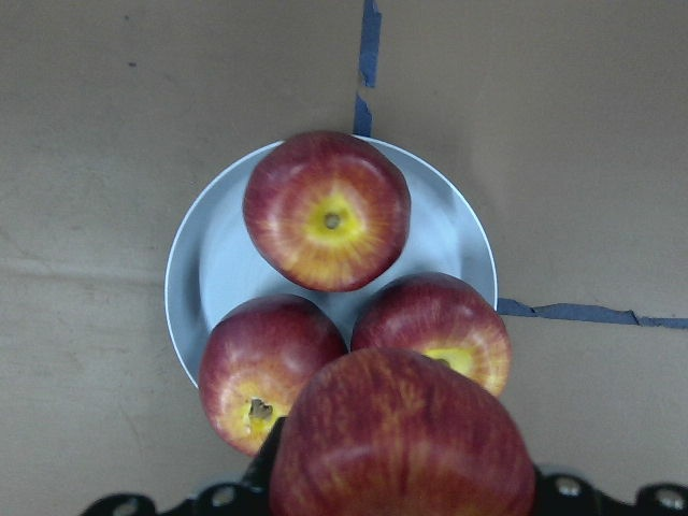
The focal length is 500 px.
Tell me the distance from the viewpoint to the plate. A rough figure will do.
approximately 284 millimeters
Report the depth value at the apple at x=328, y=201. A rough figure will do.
approximately 217 millimeters
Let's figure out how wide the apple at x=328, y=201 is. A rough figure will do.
approximately 74 millimeters
